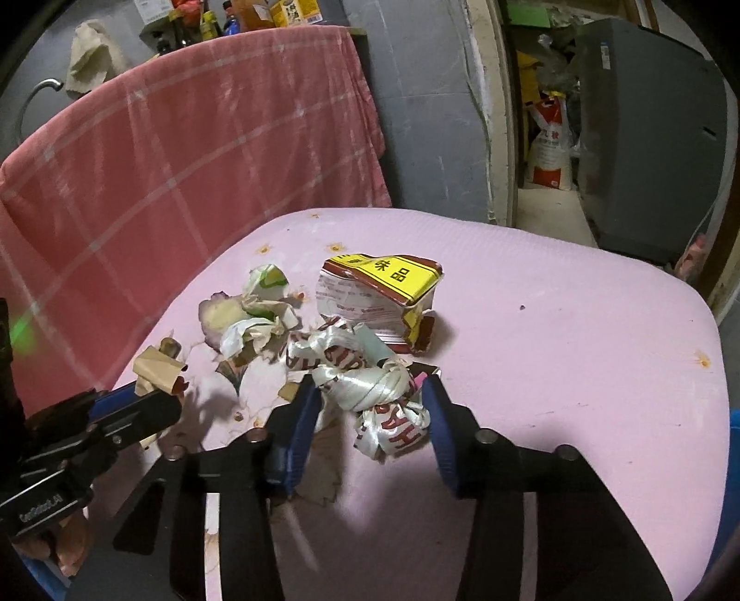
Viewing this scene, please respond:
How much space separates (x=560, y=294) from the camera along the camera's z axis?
0.463 ft

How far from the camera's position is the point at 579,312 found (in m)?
0.13

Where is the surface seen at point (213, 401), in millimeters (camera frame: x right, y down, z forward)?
(-90, 55, 144)

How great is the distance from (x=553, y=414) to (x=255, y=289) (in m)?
0.17

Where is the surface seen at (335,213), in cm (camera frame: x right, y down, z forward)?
(-2.9, -9.0, 25.9)

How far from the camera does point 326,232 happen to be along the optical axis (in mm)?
234

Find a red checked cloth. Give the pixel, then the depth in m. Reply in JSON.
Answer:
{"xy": [185, 176], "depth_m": 0.230}

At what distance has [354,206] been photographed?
48.4 cm

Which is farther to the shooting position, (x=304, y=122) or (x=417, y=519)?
(x=304, y=122)

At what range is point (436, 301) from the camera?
0.16 metres

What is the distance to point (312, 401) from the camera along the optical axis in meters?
0.10

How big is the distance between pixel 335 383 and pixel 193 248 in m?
0.26

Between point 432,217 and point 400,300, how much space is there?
14.7 centimetres

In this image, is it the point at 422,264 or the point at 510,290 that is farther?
the point at 510,290

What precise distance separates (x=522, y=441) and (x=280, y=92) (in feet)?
1.40

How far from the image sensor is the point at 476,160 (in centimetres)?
49.9

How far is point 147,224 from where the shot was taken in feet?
0.69

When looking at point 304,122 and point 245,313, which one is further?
point 304,122
